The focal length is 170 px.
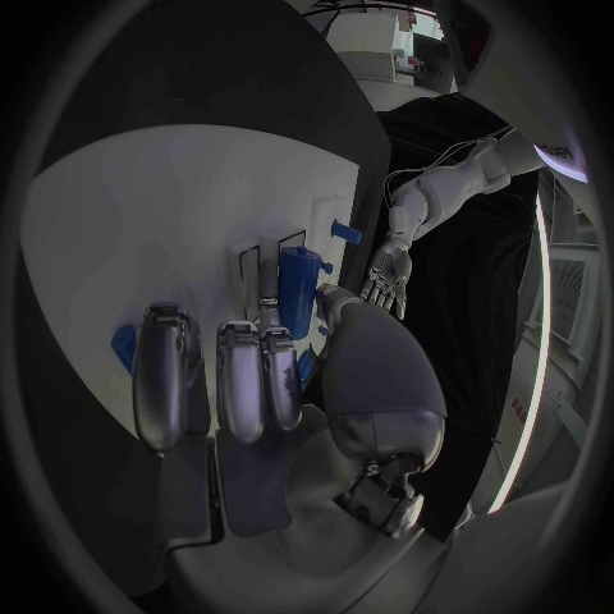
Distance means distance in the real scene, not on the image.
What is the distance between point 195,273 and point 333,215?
0.652 feet

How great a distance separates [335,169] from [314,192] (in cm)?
5.8

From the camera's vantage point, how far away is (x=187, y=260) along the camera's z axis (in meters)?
0.09

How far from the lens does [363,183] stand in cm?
32.8

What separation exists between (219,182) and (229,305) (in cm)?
7.5

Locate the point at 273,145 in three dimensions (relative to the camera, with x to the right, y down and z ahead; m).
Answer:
(-0.023, -0.099, 0.109)

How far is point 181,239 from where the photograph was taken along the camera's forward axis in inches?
3.18

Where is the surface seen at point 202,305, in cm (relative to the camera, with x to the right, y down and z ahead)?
(-7.0, -0.1, 10.9)

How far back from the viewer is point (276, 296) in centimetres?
13.3

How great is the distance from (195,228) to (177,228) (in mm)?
11

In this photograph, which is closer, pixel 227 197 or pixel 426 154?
pixel 227 197

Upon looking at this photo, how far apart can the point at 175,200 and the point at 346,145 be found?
0.769 ft

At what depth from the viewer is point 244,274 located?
0.12 m

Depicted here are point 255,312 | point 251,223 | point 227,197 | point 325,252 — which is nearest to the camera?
point 227,197

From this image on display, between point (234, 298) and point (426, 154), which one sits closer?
point (234, 298)

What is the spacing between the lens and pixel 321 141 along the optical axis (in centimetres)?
15.6

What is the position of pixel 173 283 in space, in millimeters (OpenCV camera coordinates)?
(-76, -11, 84)

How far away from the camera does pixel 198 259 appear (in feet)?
0.31

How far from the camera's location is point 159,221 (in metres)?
0.07

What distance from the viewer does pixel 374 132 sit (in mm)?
286

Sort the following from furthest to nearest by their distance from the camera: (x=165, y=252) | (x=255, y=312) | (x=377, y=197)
(x=377, y=197) → (x=255, y=312) → (x=165, y=252)

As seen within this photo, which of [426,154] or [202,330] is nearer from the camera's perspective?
[202,330]

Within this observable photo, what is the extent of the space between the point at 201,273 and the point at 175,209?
0.04 metres
